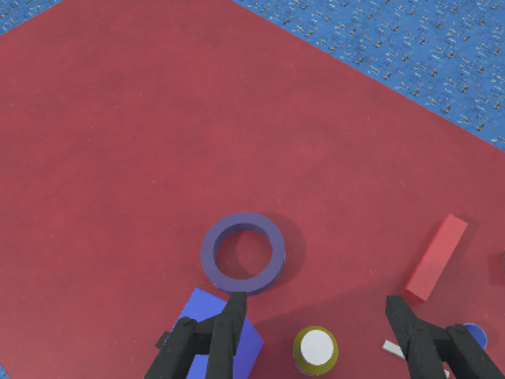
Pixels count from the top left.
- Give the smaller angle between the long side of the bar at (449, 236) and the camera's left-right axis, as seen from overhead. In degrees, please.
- 51 deg.
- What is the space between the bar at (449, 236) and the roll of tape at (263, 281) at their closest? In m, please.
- 0.151 metres.
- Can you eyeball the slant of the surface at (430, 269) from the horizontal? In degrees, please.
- 0 deg.
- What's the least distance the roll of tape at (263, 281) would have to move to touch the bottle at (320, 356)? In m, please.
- 0.071 metres.
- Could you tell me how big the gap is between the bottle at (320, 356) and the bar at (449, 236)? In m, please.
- 0.111 metres.
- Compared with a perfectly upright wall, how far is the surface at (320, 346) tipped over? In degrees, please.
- 90 deg.
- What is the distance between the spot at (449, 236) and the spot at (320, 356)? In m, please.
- 0.239 metres.
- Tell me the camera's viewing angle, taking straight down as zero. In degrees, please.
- 31 deg.
